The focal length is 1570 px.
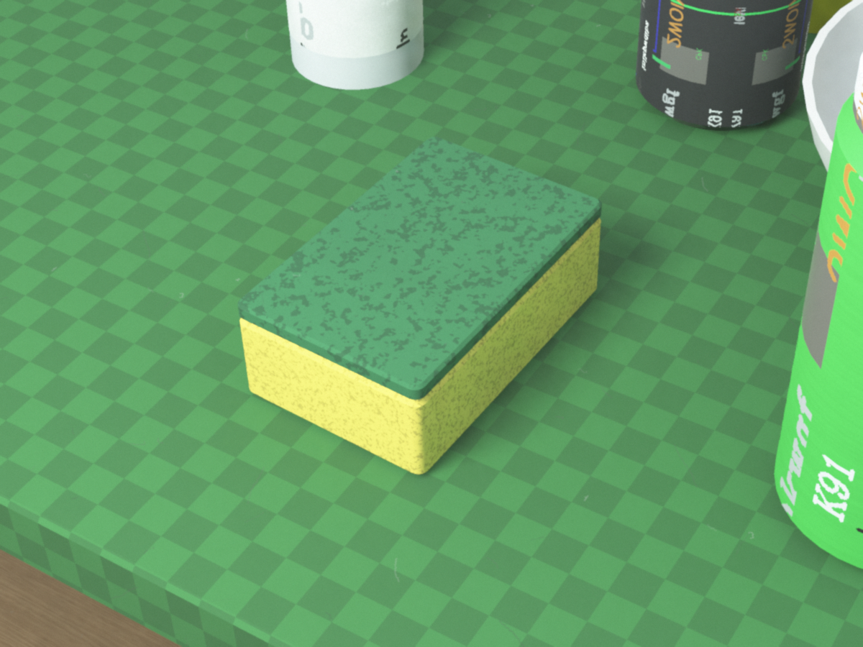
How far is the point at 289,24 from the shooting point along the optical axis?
2.101 feet

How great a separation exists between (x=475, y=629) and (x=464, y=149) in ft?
0.581

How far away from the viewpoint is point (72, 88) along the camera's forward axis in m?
0.644

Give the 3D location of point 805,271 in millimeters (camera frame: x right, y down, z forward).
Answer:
(130, -18, 547)

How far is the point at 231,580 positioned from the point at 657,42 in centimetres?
27.1

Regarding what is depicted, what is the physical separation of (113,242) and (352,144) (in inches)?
4.03

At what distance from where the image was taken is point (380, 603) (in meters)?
0.445

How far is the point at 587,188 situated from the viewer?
58.5 cm

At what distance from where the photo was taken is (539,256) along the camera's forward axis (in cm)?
49.6

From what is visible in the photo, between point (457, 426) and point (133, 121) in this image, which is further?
point (133, 121)

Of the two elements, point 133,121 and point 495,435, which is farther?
point 133,121

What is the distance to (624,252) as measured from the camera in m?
0.557

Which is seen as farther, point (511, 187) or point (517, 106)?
point (517, 106)

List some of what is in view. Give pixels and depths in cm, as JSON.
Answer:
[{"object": "sponge", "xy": [421, 301], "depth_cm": 48.1}]

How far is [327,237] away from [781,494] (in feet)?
0.535

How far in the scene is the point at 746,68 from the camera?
1.918ft

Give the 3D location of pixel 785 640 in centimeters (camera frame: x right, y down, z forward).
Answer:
(9.7, 8.7, 43.2)

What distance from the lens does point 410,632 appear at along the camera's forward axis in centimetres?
43.7
